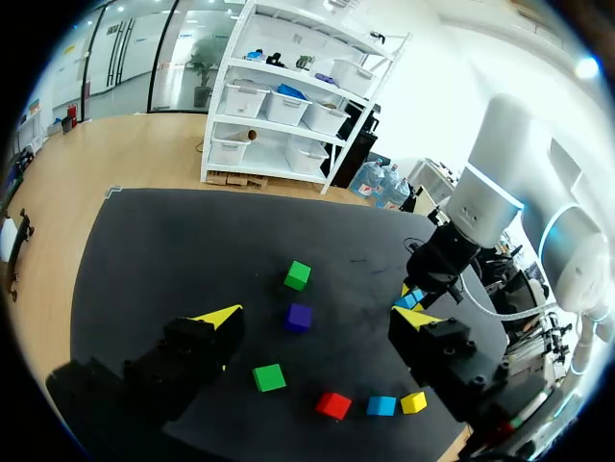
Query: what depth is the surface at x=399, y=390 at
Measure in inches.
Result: around 9.7 in
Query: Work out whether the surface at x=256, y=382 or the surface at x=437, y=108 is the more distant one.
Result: the surface at x=437, y=108
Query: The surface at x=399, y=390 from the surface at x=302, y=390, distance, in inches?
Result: around 6.8 in
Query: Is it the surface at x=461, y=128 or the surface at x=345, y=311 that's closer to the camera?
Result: the surface at x=345, y=311
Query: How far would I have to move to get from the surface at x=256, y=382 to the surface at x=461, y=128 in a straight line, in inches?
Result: around 145.1 in
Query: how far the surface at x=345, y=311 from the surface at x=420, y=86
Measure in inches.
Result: around 110.1 in
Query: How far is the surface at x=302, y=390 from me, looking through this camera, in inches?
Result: around 8.2 in
